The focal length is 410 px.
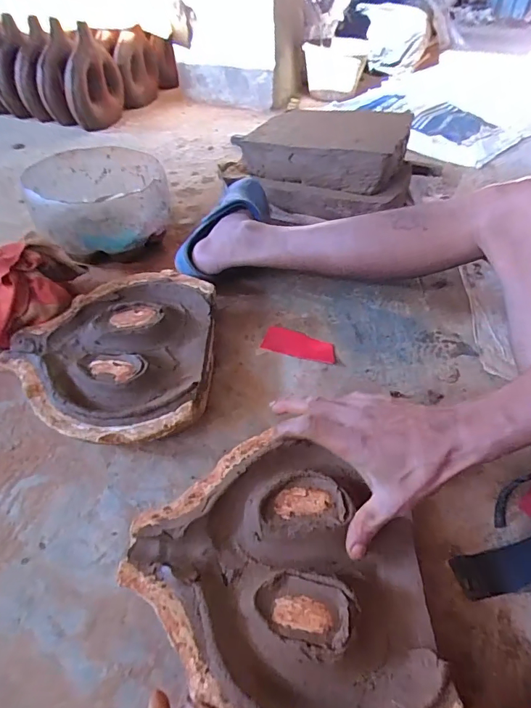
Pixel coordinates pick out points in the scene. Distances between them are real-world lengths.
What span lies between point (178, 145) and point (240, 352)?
830 mm

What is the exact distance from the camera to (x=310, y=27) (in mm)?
1466

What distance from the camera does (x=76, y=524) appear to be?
16.67 inches

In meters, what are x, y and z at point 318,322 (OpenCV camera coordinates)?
(0.082, -0.049, 0.646)

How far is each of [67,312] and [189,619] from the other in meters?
0.424

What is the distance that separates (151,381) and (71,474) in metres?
0.135

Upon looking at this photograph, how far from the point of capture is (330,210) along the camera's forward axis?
0.823 meters

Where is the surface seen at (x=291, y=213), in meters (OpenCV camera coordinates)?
(0.055, -0.291, 0.858)

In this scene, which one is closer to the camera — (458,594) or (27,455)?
(458,594)

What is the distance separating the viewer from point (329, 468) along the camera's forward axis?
42.4cm

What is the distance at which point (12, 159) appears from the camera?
3.432 ft

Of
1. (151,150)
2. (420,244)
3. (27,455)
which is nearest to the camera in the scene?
(27,455)

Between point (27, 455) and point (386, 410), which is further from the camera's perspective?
point (27, 455)

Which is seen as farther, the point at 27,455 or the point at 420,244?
the point at 420,244

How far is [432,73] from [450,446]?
2135 millimetres

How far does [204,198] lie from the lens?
93.7cm

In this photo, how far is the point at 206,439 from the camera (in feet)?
1.617

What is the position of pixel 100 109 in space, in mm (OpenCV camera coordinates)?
(-495, -734, 1239)

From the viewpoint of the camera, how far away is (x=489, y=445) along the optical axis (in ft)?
1.079

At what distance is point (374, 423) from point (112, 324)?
1.191 ft

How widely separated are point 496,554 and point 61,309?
1.926 ft

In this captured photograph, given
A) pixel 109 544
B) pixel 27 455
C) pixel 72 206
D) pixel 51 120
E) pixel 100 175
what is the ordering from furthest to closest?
pixel 51 120
pixel 100 175
pixel 72 206
pixel 27 455
pixel 109 544

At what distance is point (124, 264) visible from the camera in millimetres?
748
